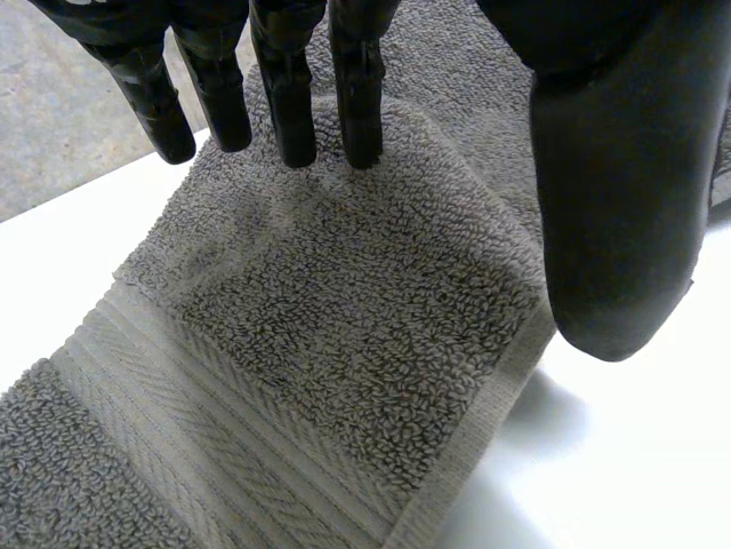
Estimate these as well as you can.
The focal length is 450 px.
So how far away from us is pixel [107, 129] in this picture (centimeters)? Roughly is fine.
Close to 58 cm.
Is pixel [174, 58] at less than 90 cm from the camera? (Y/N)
Y
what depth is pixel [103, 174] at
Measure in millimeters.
The depth is 589 mm.
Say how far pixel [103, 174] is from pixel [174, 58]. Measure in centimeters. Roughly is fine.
Roughly 18 cm in a straight line.
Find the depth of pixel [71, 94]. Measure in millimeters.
About 546 mm.
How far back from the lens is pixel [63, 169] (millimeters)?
That's 566 mm.
